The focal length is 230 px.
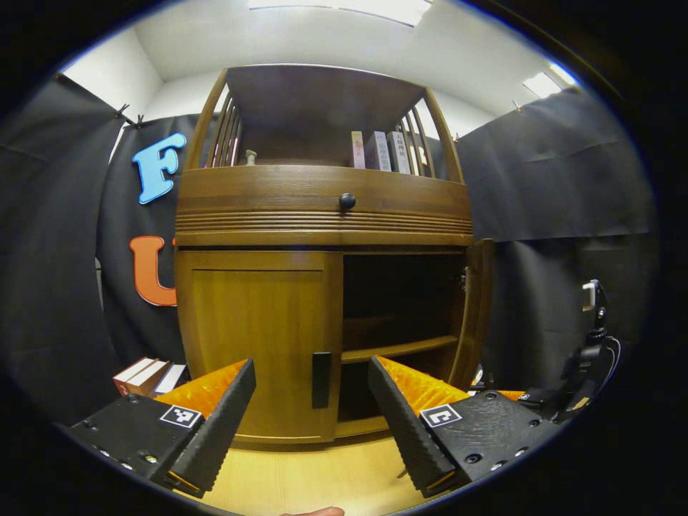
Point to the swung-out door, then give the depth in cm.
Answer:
(476, 315), 38.2 cm

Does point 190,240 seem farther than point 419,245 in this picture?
No

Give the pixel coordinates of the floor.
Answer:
[320, 473]

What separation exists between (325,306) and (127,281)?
77.1 centimetres

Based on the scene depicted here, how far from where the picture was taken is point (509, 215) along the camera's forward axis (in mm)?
811

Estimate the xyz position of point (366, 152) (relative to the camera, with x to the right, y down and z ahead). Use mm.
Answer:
(81, -384, 665)

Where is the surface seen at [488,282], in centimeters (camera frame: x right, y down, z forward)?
(27.5, 5.0, 37.1)

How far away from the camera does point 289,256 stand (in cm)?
32.7

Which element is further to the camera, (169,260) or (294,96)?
(169,260)

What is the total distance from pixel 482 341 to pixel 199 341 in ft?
1.73

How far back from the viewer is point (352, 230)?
1.134 feet

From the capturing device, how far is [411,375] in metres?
0.11

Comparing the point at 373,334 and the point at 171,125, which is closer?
the point at 373,334

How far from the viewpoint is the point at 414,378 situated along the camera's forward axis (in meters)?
0.11

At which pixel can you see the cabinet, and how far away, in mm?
(324, 287), 346 mm

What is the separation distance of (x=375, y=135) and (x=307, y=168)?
0.43 metres

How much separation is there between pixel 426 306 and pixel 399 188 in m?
0.37

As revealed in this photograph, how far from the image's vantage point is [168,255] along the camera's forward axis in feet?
2.04

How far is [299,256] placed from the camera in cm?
33.1

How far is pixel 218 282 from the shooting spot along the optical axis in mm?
302
